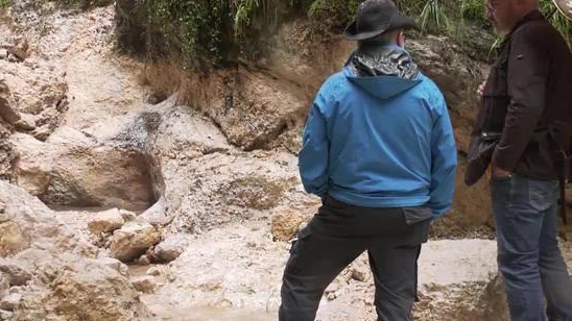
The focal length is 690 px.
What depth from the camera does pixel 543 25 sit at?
3550 millimetres

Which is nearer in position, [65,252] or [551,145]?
[551,145]

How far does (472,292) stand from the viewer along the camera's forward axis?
4414mm

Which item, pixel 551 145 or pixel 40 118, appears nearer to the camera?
pixel 551 145

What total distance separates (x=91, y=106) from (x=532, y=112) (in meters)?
7.05

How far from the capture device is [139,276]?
6250mm

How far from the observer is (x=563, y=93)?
3.63 m

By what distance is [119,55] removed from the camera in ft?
31.3

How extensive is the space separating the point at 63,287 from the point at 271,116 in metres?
3.46

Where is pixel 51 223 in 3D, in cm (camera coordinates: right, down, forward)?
(-198, 53, 575)

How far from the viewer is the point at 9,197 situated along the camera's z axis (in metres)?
5.79

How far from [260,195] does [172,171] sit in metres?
1.28

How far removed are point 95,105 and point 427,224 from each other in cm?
693

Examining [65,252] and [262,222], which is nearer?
[65,252]

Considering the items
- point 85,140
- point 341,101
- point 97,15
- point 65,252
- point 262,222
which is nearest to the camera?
point 341,101

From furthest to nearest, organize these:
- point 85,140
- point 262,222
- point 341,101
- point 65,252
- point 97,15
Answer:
point 97,15 > point 85,140 > point 262,222 > point 65,252 > point 341,101

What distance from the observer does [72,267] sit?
14.8 feet

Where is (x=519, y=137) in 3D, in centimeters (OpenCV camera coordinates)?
(114, -12, 345)

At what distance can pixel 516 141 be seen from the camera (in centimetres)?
346

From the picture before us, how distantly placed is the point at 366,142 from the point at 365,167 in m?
0.11

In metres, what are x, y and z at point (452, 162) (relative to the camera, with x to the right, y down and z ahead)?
(0.78, 0.01, 3.31)

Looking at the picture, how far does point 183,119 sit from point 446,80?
3423 millimetres

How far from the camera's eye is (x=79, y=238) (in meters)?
5.97
